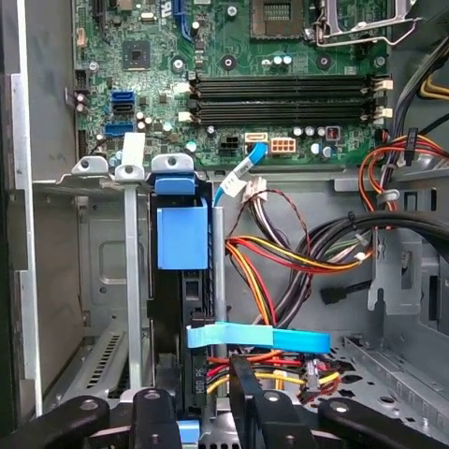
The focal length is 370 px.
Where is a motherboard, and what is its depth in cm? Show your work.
Pixel: (211, 77)
Endpoints: (76, 84), (389, 84)
Size in the image = 389 - 76 = 313 px
Physical size ≈ 23.5 cm
Distance from the camera = focal length * physical size / size in the image = 370 * 23.5 / 313 = 27.8 cm
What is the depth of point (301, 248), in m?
0.266
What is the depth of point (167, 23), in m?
0.287
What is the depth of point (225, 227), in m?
0.304
